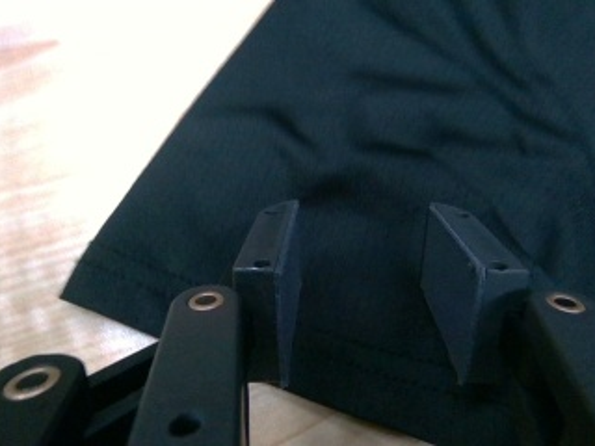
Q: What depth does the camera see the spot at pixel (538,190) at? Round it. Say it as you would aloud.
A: eleven centimetres
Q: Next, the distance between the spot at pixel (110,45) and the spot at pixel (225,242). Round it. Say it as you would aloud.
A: ten centimetres
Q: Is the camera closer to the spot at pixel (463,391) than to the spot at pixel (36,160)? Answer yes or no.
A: yes
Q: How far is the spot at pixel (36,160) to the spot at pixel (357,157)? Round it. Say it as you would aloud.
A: eleven centimetres
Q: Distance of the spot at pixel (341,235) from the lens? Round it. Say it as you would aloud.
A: ten centimetres
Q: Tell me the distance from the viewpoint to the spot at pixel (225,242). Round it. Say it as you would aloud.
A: eleven centimetres
